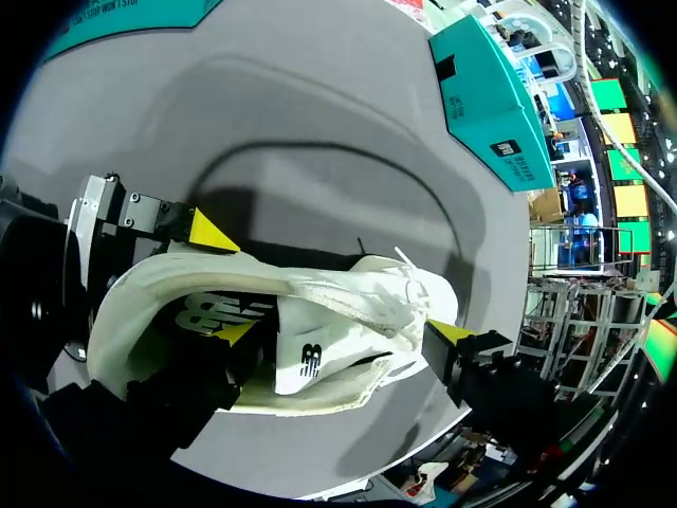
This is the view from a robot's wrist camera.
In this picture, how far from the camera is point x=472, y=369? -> About 68 millimetres.
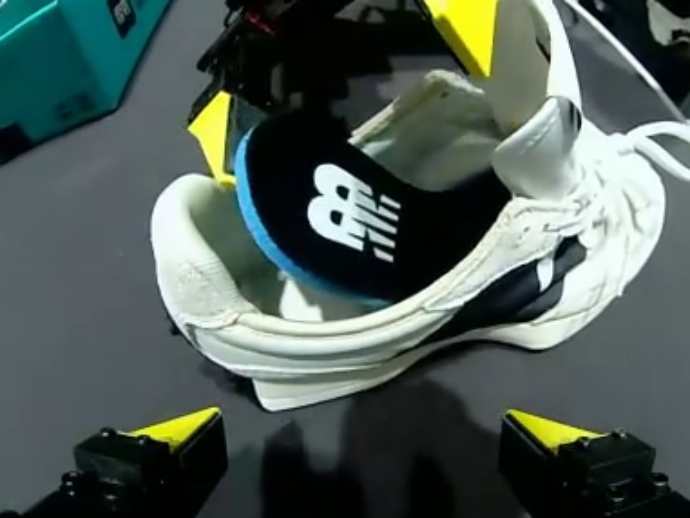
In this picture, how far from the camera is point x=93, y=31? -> About 256 millimetres.
